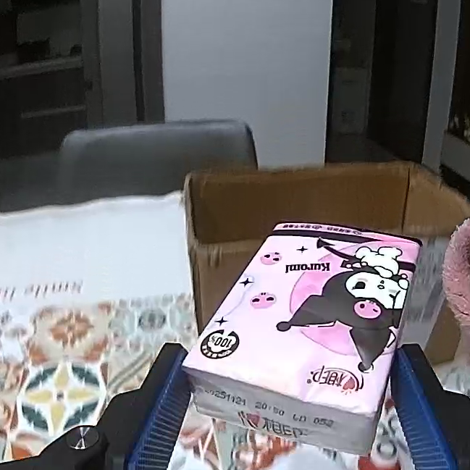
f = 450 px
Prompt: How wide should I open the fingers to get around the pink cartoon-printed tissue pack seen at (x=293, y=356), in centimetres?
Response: 5.1 cm

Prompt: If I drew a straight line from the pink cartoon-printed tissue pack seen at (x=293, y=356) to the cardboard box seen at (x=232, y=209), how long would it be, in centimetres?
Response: 32.4 cm

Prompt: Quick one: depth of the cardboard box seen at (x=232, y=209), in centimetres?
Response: 42.6 cm

